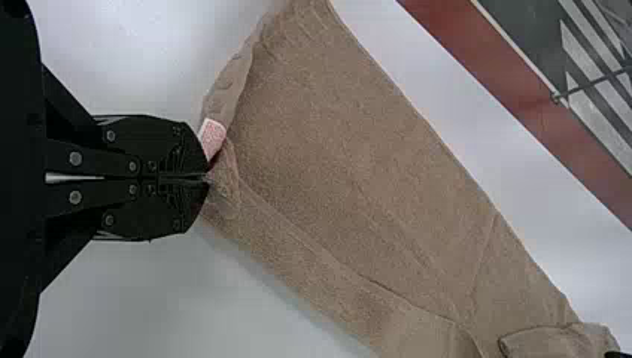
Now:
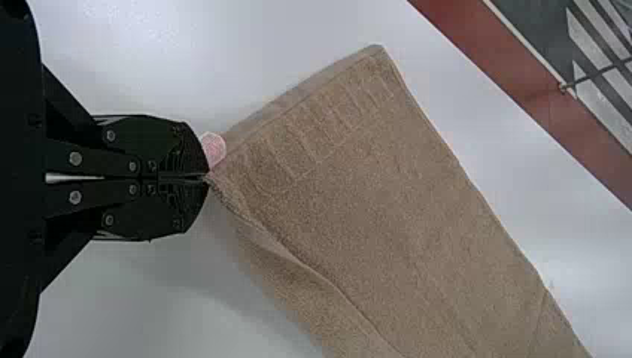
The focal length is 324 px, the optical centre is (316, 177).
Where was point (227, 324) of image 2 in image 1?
[233, 315]
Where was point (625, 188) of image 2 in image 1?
[615, 198]
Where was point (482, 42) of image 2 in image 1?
[478, 51]
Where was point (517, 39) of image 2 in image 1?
[513, 49]
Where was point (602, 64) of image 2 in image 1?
[594, 76]
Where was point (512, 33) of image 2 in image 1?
[507, 43]
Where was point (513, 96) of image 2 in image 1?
[508, 105]
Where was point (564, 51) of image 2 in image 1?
[557, 62]
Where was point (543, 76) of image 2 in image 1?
[537, 86]
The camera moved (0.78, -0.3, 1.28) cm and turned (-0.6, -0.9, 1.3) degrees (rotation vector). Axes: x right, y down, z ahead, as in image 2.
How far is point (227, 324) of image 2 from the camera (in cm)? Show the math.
In image 1: (233, 315)
Lens distortion: small
With the camera's turn undone = (233, 315) rotated by (0.6, 0.9, -1.3) degrees = (242, 312)
Disparity in x = 242 − 227 = 15 px
Pixels from centre = 242 − 316 = -74 px
Depth = (focal length × move right − pixels from centre × move ahead) ÷ disparity = (324 × 0.78 − (-74) × 1.28) ÷ 15 = (252.72 − (-94.72)) ÷ 15 = 347.44 ÷ 15 = 23.2 cm
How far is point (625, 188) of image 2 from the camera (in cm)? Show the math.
In image 1: (615, 198)
Lens distortion: small
With the camera's turn undone = (615, 198) rotated by (0.6, 0.9, -1.3) degrees = (625, 188)
Disparity in x = 625 − 625 = 0 px, too small to triangulate
Estimated depth ≈ 316.8 cm
